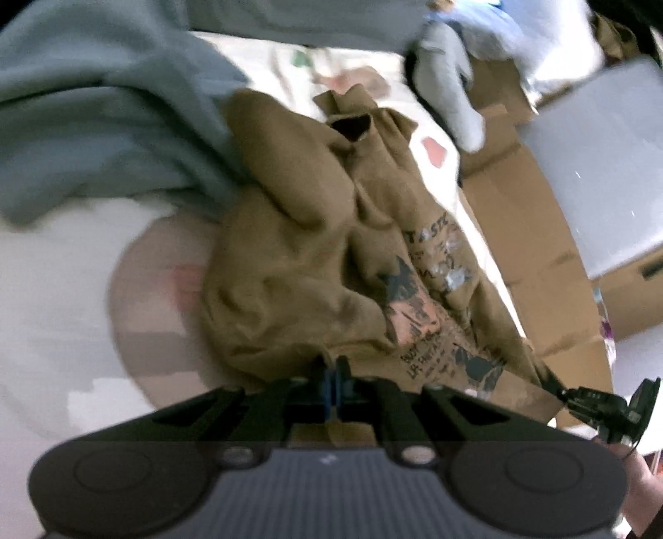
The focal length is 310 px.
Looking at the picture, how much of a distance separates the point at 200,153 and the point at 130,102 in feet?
0.229

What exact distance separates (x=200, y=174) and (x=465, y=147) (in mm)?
584

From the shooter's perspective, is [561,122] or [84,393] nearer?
[84,393]

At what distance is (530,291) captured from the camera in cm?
62.4

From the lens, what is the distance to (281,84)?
0.327 meters

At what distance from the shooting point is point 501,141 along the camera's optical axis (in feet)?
1.971

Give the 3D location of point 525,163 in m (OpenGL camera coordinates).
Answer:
(0.484, 0.306, -0.576)

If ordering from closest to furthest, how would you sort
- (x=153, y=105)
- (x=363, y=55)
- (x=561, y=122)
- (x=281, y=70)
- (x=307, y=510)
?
(x=307, y=510), (x=153, y=105), (x=281, y=70), (x=363, y=55), (x=561, y=122)

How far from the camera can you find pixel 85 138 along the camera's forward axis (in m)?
0.134

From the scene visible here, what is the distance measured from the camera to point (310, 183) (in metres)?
0.176

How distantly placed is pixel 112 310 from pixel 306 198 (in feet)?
0.449

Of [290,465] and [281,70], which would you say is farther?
[281,70]

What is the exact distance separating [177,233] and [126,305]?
0.208ft

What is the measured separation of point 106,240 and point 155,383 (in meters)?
0.096

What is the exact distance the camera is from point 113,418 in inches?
5.03

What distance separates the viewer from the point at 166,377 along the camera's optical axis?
15.7 cm

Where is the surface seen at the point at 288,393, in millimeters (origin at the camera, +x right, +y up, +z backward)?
(-12, -33, -91)

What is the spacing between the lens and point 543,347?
1.970ft

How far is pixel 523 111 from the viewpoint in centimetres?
52.8

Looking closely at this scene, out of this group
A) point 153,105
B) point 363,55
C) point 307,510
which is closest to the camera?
point 307,510

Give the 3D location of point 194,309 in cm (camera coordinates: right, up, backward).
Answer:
(-8.6, -1.3, -18.3)

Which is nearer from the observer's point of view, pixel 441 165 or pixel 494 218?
pixel 441 165

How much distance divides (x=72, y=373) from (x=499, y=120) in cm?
87.1
